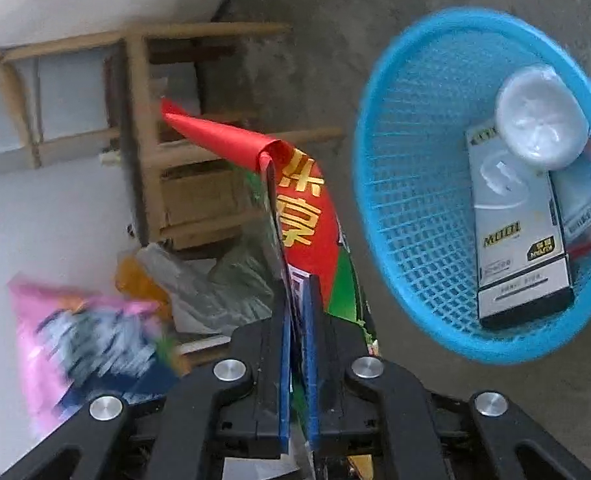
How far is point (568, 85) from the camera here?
164 millimetres

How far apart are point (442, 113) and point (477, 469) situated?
14.31 inches

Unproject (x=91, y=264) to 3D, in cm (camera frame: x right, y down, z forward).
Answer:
(-115.2, 16.6, 206.6)

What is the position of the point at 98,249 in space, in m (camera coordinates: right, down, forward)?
(-1.110, 0.076, 2.071)

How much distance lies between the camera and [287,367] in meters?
0.09

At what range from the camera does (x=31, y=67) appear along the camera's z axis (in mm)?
1316

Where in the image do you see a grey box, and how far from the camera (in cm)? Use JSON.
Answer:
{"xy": [518, 233], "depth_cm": 27.6}

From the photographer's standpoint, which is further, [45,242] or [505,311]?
[45,242]

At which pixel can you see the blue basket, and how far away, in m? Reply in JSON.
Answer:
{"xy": [401, 181], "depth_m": 0.382}

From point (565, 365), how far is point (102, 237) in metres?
2.20

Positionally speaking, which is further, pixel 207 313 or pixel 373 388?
pixel 207 313

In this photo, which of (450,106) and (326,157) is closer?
(450,106)

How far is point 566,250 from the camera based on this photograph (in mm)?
229

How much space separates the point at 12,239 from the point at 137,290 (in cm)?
87.8

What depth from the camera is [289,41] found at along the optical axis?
34.17 inches

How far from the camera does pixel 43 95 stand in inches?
53.53

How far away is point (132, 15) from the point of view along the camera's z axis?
45.15 inches

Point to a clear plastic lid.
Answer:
[543,117]

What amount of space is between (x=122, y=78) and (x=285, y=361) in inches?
29.12

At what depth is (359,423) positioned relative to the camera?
7.2 cm
